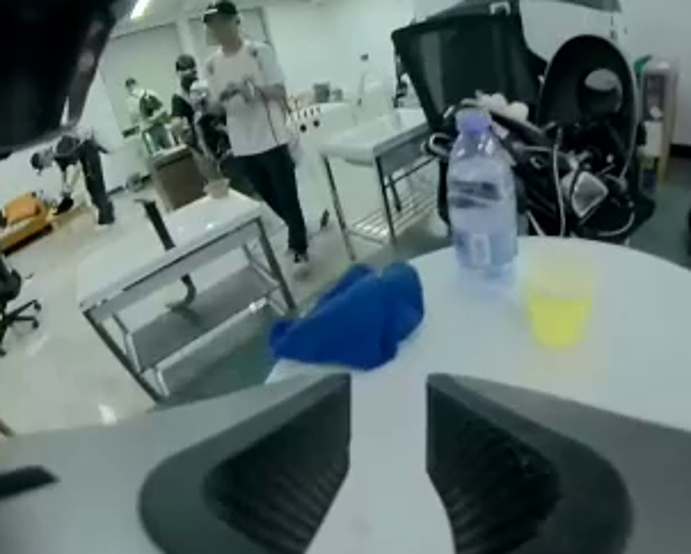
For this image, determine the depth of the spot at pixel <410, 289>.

33.5cm

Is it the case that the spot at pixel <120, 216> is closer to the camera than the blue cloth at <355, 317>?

nope

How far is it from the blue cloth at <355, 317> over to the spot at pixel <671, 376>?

27.6cm

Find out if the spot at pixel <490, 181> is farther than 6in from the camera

yep

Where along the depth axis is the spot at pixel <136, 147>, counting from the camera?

475.2cm

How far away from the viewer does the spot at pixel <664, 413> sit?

19.3cm

